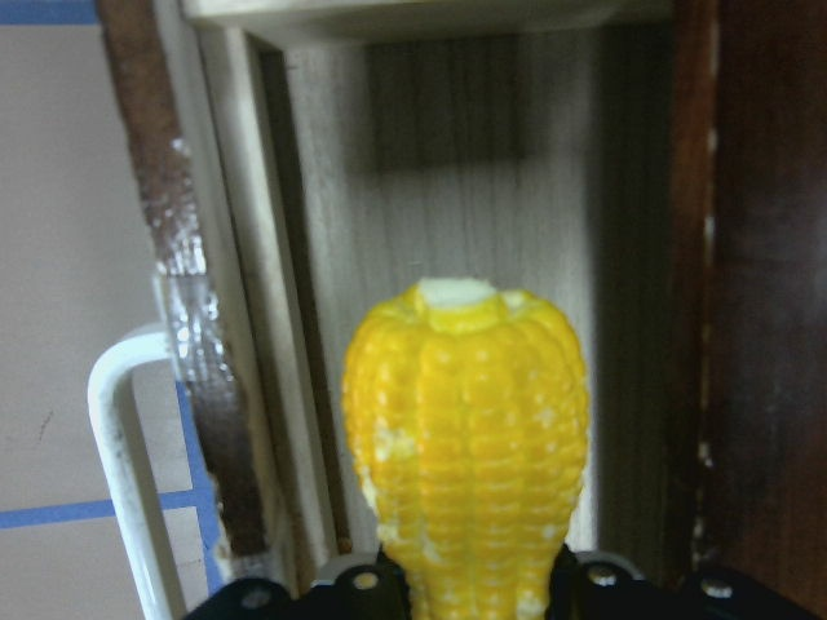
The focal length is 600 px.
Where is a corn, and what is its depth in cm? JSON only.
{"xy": [465, 439], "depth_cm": 10.2}
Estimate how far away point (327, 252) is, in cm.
16.2
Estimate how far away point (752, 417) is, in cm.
11.8
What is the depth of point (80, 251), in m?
0.284
